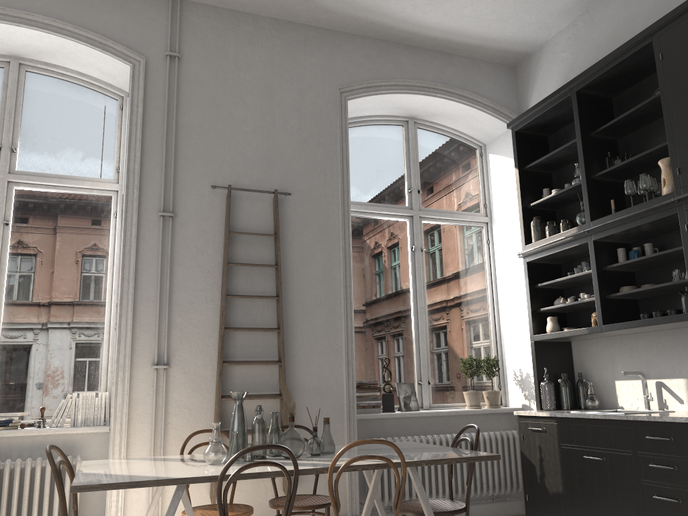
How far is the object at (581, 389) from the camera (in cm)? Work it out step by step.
Edges: (581, 372), (581, 409)
Actual span ≈ 31.3 cm
Span in pixels = 409 − 372 = 37 px
Focal length ≈ 600 px
Distance = focal length × actual span / span in pixels = 600 × 31.3 / 37 = 507.6 cm
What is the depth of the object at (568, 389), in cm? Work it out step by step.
Edges: (566, 373), (566, 409)
Actual span ≈ 31.2 cm
Span in pixels = 409 − 373 = 36 px
Distance = focal length × actual span / span in pixels = 600 × 31.2 / 36 = 520.0 cm
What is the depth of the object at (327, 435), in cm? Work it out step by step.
Edges: (326, 417), (329, 453)
Actual span ≈ 22.8 cm
Span in pixels = √((329 − 326)² + (453 − 417)²) = 36 px
Distance = focal length × actual span / span in pixels = 600 × 22.8 / 36 = 380.0 cm
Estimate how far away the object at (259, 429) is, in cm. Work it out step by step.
Edges: (258, 404), (258, 459)
Actual span ≈ 31.9 cm
Span in pixels = 459 − 404 = 55 px
Distance = focal length × actual span / span in pixels = 600 × 31.9 / 55 = 348.0 cm
